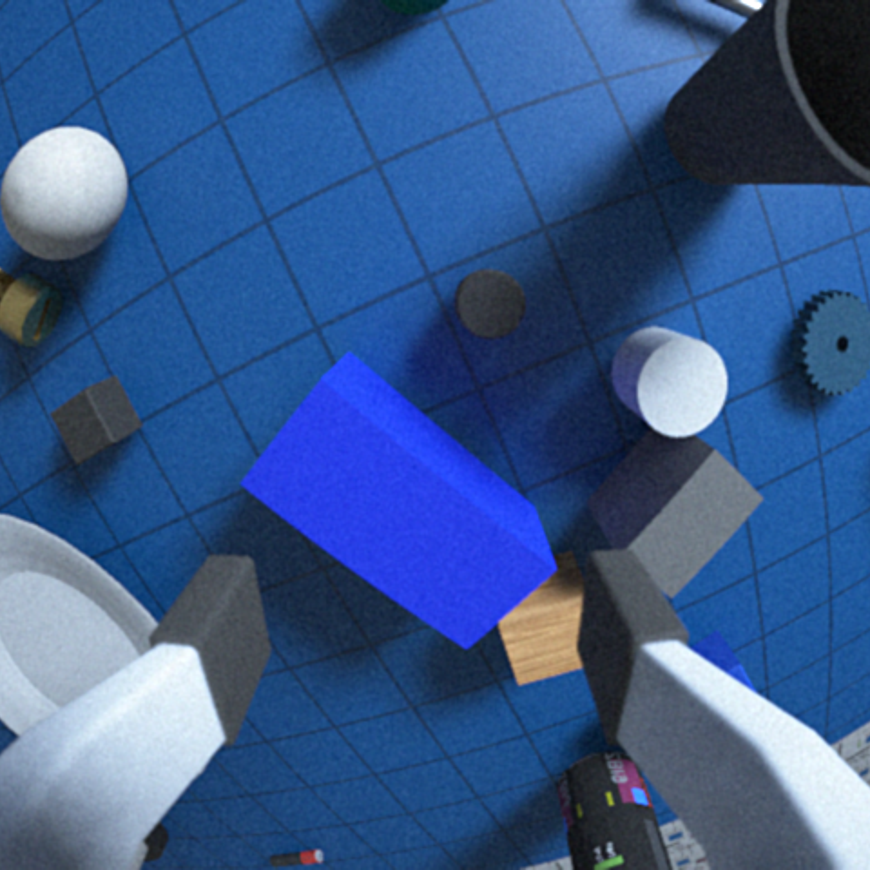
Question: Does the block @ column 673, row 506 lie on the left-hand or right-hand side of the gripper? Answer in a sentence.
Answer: With respect to the fingers, the block @ column 673, row 506 is located on the right.

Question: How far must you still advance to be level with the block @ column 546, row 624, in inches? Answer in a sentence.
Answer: Looking down the gripper's axis, the fingertips are behind the block @ column 546, row 624 by 3.4 inches.

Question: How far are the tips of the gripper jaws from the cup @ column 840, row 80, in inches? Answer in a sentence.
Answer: Right now, the cup @ column 840, row 80 is 8.2 inches from the gripper tips.

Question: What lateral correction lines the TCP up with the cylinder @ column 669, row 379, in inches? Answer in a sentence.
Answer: With respect to the gripper tips, the lateral displacement of the cylinder @ column 669, row 379 is 3.4 inches right.

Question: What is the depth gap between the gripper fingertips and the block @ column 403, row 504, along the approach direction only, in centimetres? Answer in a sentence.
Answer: To be level with the block @ column 403, row 504, the gripper must still advance 7.5 centimetres.

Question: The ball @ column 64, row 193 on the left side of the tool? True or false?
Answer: true

